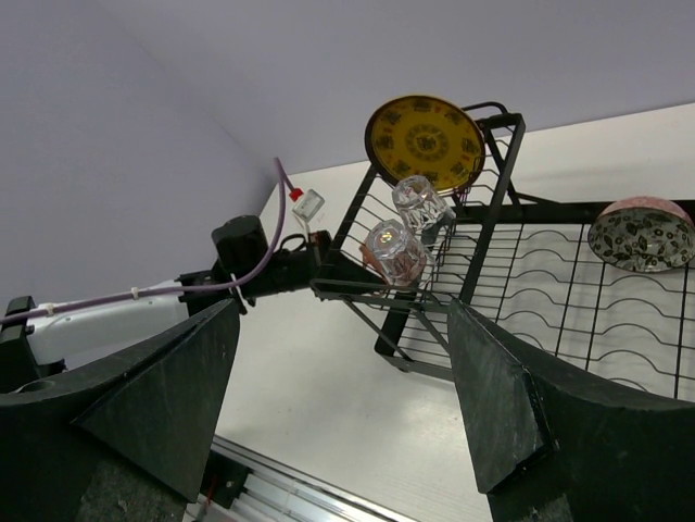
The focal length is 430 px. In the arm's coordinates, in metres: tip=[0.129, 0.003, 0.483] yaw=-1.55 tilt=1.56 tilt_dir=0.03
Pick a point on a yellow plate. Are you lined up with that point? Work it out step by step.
Yellow plate: pixel (418, 135)
Where the gripper would land if it went straight down: (582, 509)
Offset right in the image: about -0.030 m
Offset up in the image: about 0.369 m
Image right, in the arm's axes = (cos(yaw), sin(yaw)) = (cos(-1.55), sin(-1.55)) = (0.021, -1.000)
Image up, in the arm's axes = (-sin(yaw), cos(yaw)) = (1.000, 0.021)
Move = offset right * image right + offset up * image up = -0.030 * (0.021, -1.000) + 0.369 * (1.000, 0.021) = (0.368, 0.038) m
Target = tip + move = (0.129, 0.003) + (0.368, 0.038) = (0.497, 0.041) m
Distance to move = sqrt(0.368^2 + 0.038^2) = 0.370 m
Lined up (within 0.02 m)? 0.370 >= 0.02, so no
